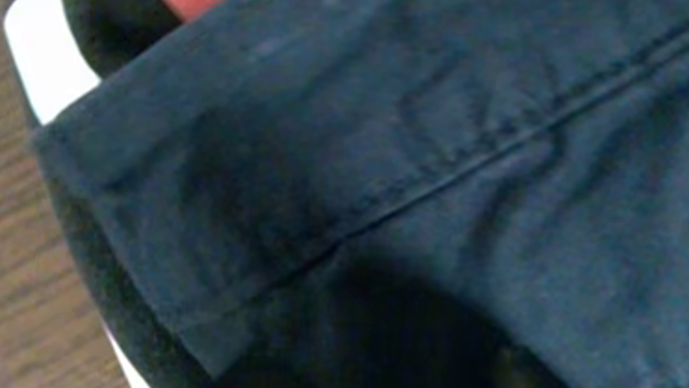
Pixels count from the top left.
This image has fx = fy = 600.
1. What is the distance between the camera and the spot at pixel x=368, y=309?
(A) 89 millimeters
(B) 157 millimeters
(A) 89 millimeters
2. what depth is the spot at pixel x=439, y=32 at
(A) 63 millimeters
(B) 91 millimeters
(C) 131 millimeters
(B) 91 millimeters
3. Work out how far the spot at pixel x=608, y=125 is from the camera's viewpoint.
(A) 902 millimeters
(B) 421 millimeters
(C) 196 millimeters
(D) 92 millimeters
(D) 92 millimeters
